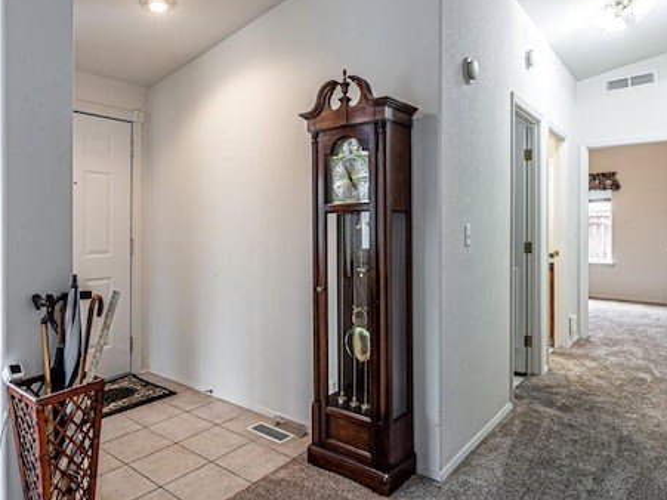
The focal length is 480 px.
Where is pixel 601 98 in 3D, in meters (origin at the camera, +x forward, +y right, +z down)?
(5.07, 2.71, -1.55)

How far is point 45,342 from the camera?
171cm

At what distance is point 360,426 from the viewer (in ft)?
7.36

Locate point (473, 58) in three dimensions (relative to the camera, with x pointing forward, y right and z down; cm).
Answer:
(257, 74, -102)

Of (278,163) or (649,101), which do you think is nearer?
(278,163)

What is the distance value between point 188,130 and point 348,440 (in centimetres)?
244

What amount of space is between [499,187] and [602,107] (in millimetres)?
2911

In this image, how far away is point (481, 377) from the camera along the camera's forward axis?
9.06 ft

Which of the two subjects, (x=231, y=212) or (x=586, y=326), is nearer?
(x=231, y=212)

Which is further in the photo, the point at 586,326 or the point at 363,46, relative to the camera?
the point at 586,326

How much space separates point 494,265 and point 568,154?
251 centimetres

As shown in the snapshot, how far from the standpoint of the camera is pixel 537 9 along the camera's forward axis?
339 cm

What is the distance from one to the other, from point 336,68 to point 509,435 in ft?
7.37

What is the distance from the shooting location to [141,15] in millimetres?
2809

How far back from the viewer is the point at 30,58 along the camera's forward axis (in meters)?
1.66

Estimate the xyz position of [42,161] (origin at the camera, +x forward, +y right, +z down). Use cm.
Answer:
(172, -111, -33)

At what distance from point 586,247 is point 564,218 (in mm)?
686

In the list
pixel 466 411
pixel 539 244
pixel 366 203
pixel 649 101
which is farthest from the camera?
pixel 649 101

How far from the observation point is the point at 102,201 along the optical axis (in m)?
3.63

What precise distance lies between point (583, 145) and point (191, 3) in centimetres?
422

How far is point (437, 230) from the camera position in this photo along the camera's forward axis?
7.44 feet

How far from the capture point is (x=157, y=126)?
3811mm

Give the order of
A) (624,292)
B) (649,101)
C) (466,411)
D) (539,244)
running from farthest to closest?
(624,292) → (649,101) → (539,244) → (466,411)
